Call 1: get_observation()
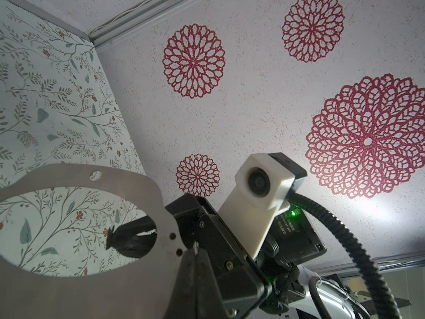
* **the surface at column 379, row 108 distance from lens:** 62.0 centimeters.
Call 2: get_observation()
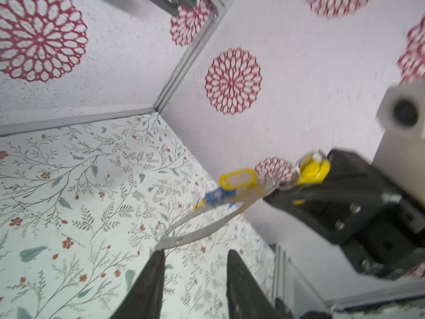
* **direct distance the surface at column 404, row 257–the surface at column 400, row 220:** 2.5 centimeters.
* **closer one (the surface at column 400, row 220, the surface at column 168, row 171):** The surface at column 400, row 220.
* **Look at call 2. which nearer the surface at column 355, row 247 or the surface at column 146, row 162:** The surface at column 355, row 247.
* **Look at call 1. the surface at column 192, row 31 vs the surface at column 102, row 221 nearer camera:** The surface at column 102, row 221.
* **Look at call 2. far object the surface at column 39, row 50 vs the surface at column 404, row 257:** The surface at column 39, row 50.
